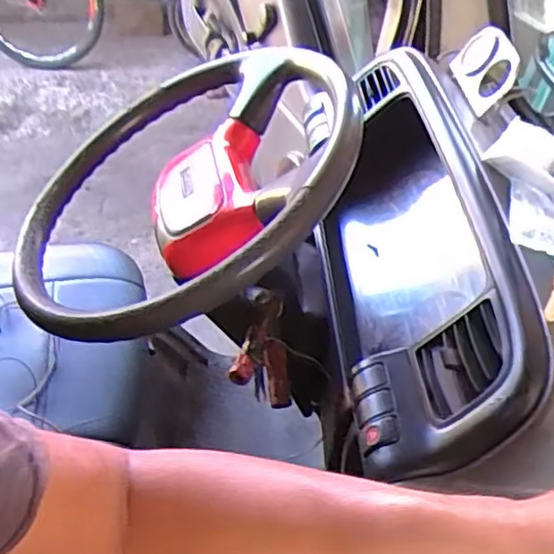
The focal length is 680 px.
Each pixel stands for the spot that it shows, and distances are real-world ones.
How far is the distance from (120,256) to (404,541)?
76.8cm

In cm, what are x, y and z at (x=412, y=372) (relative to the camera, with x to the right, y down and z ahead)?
(12.1, 8.5, 60.3)

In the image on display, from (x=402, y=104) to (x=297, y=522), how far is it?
0.614 meters

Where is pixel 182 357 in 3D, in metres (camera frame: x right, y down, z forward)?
(-0.184, 0.158, 1.323)

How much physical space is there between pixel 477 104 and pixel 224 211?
372 mm

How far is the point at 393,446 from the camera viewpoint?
0.558m

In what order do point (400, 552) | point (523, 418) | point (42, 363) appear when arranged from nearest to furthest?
point (400, 552)
point (523, 418)
point (42, 363)

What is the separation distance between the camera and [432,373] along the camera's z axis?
587mm

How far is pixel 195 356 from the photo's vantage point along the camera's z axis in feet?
4.409

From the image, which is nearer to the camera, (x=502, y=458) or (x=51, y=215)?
(x=502, y=458)

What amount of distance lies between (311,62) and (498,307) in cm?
34.2

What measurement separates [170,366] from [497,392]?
2.838 ft

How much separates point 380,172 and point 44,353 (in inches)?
19.51

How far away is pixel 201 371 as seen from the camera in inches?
52.74

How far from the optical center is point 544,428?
0.510 meters

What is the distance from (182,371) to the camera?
1.320 meters

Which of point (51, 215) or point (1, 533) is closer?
point (1, 533)

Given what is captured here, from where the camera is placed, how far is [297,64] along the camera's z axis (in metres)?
0.758

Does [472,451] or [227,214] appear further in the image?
[227,214]

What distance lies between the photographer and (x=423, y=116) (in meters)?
0.800

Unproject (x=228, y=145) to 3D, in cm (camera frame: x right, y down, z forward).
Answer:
(-5.4, -14.6, 75.0)

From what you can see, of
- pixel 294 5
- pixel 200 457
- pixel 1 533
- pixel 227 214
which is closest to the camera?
pixel 1 533

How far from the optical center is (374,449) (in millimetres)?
565
